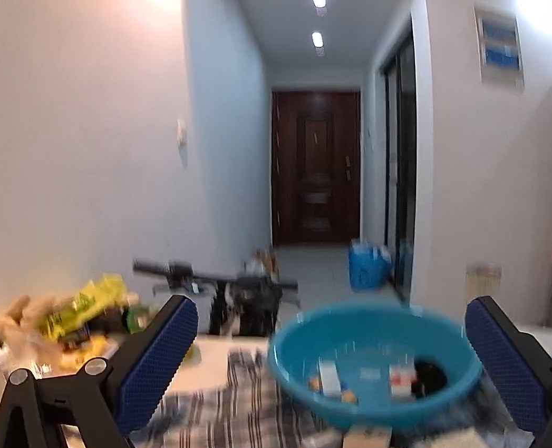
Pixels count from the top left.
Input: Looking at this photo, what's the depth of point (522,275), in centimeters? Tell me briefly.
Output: From the lens, point (522,275) is about 156.3 cm away.
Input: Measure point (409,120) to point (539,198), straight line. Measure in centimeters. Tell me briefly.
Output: In the real scene, point (409,120) and point (539,198) are separated by 122.2 cm, point to point.
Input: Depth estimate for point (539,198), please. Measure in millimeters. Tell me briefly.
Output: In this image, the depth of point (539,198) is roughly 1468 mm.
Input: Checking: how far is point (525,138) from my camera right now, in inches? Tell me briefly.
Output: Measured from the camera, point (525,138) is 56.0 in away.
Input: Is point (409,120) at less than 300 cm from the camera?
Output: yes
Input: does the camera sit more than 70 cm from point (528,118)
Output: yes
